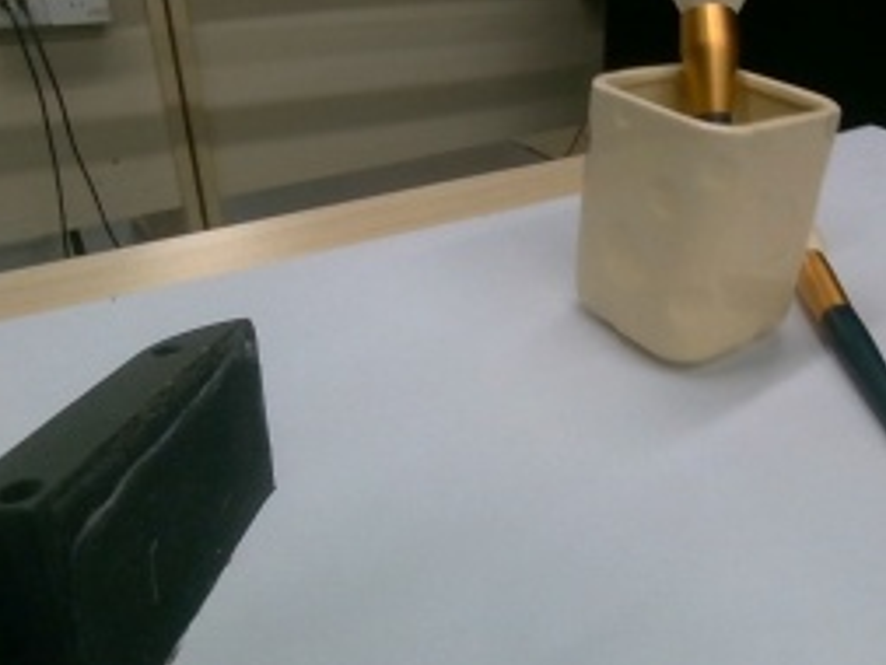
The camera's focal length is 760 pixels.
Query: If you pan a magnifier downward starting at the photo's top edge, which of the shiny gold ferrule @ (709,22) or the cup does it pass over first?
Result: The shiny gold ferrule
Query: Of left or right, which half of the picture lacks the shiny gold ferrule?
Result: Left
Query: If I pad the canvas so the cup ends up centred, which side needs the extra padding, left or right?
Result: Right
